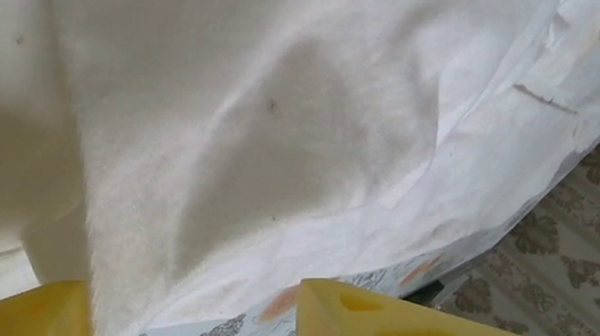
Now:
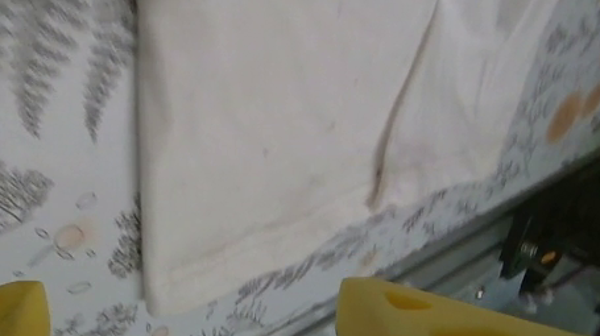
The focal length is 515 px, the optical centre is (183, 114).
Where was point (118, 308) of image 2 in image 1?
out of view
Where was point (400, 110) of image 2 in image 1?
hidden
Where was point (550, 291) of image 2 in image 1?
out of view
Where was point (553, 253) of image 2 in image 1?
out of view
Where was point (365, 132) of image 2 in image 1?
hidden
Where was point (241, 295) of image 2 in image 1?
out of view
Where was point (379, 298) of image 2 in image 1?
on the gripper
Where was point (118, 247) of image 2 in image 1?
out of view
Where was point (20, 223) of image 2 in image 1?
out of view
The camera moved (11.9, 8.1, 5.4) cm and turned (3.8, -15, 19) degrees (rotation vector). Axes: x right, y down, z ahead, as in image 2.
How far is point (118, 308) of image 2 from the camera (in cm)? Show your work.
Match in image 1: out of view, so can't triangulate
Estimated depth ≈ 18.9 cm
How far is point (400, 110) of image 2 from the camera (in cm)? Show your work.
Match in image 1: hidden, so can't triangulate
Estimated depth ≈ 23.4 cm
